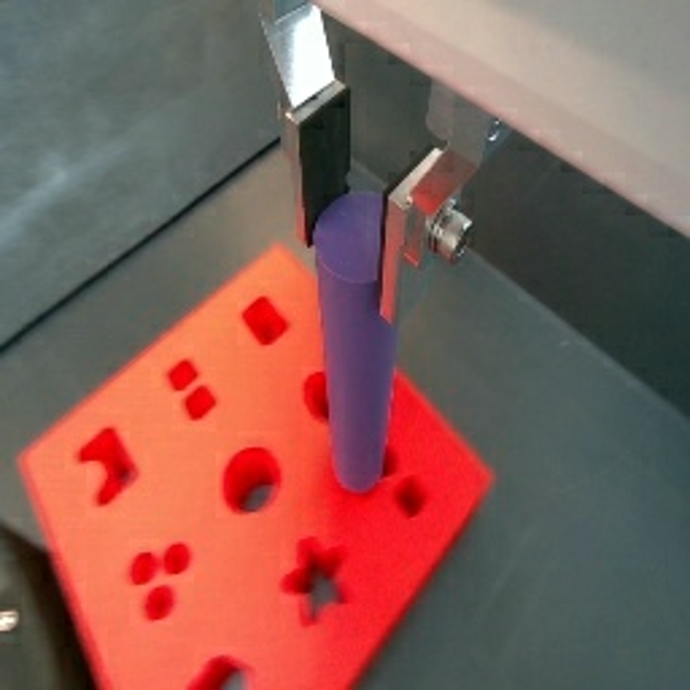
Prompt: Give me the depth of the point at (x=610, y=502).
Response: 0.313m

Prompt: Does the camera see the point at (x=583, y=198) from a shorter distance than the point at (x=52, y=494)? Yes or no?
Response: no

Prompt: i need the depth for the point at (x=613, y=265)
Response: 0.338m

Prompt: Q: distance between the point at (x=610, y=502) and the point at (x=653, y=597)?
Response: 0.050m

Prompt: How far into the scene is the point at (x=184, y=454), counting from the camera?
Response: 0.287m

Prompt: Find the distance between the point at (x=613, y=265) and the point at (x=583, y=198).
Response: 0.048m

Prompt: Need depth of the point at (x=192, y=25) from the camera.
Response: 0.471m

